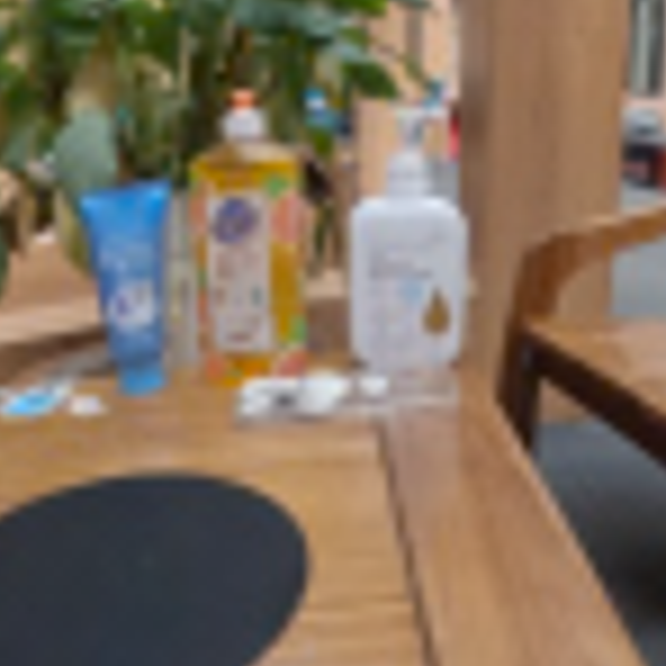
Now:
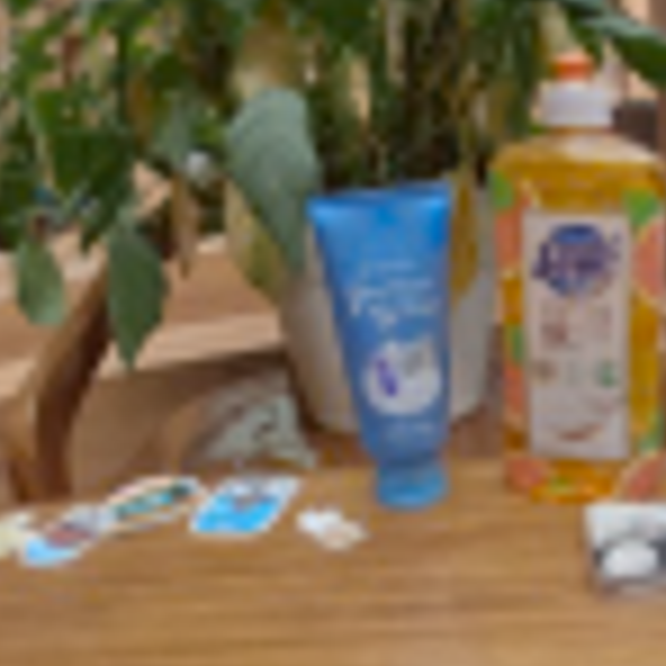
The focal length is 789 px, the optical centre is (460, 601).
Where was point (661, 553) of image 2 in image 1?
[277, 400]
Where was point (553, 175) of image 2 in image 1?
[223, 169]
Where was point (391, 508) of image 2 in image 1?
[129, 395]
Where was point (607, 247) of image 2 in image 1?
[253, 212]
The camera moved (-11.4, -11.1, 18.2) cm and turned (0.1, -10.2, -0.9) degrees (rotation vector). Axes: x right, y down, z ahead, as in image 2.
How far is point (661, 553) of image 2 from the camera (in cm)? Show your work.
In image 1: (277, 400)
Lens distortion: too large to triangulate
Depth by eye ≈ 33.4 cm
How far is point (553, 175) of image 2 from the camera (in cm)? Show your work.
In image 1: (223, 169)
Lens distortion: too large to triangulate
Depth by eye ≈ 30.4 cm
